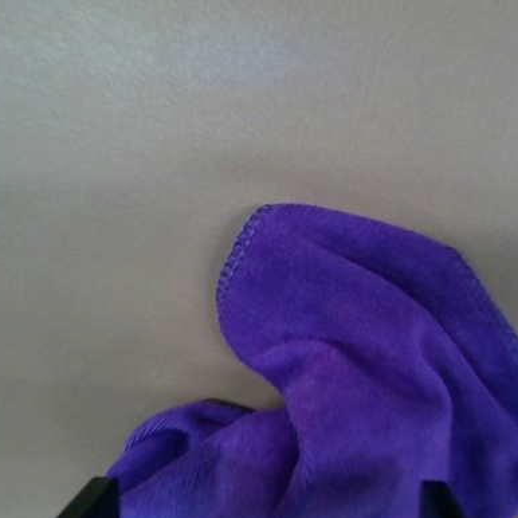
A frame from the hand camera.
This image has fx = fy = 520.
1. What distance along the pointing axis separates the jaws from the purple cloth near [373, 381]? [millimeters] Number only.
12
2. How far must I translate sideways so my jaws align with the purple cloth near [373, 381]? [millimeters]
right: 32
